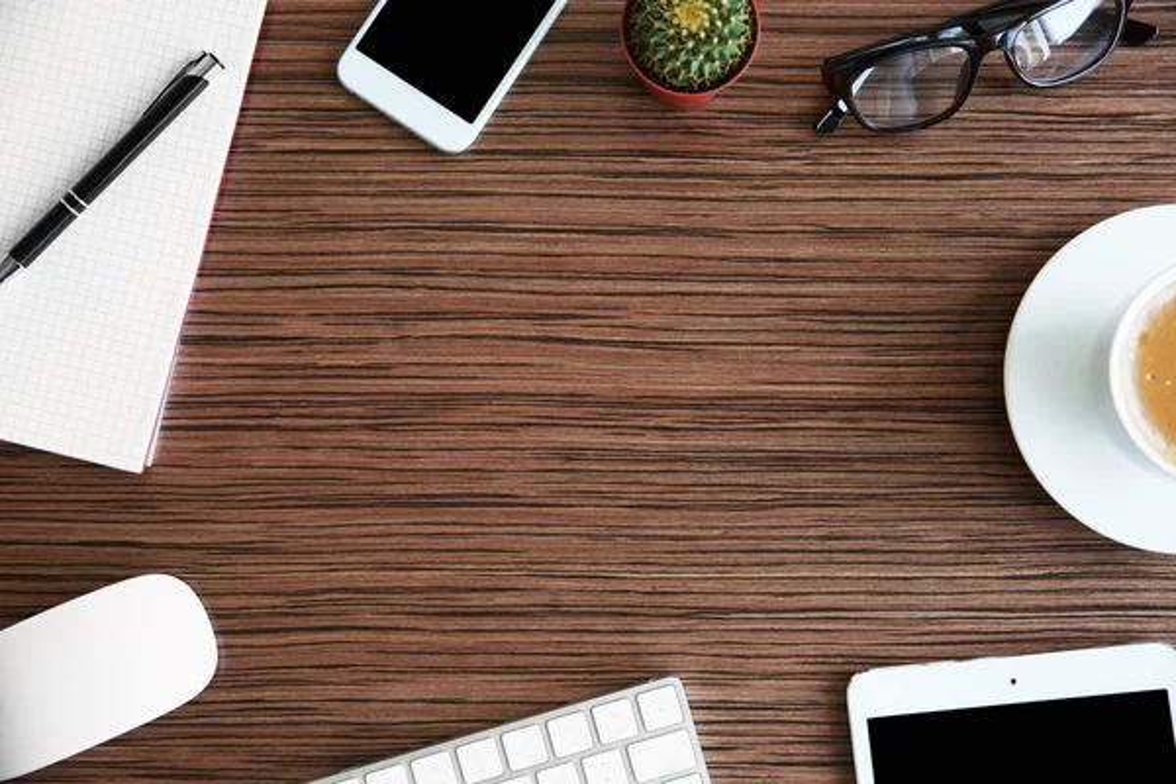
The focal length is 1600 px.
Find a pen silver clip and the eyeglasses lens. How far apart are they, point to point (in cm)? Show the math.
Pen silver clip: at (191, 71), depth ≈ 68.0 cm
Eyeglasses lens: at (912, 87), depth ≈ 67.9 cm
Gap in the image plane ≈ 30.6 cm
Depth gap = 68.0 - 67.9 = 0.1 cm
Straight-line distance = √(gap in the image plane² + depth gap²) = √(30.6² + 0.1²) = 30.6 cm
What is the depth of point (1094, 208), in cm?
69.3
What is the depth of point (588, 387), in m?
0.690
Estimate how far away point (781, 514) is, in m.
0.689
